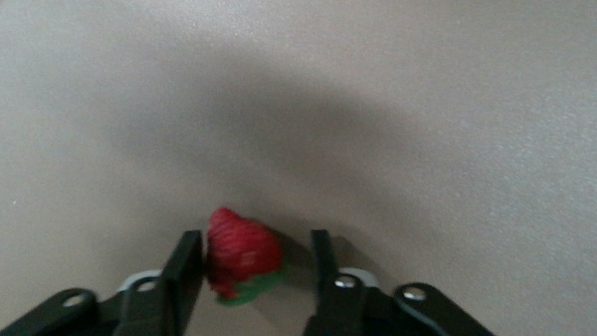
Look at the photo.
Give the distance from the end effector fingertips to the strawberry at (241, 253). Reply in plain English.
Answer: That's about 1.0 inches.
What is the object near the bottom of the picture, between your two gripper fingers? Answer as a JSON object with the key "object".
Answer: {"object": "strawberry"}
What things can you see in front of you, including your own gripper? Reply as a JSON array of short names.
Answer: ["strawberry", "black gripper fingers", "plain light grey-beige surface"]
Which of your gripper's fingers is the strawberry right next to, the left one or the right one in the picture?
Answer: The left finger
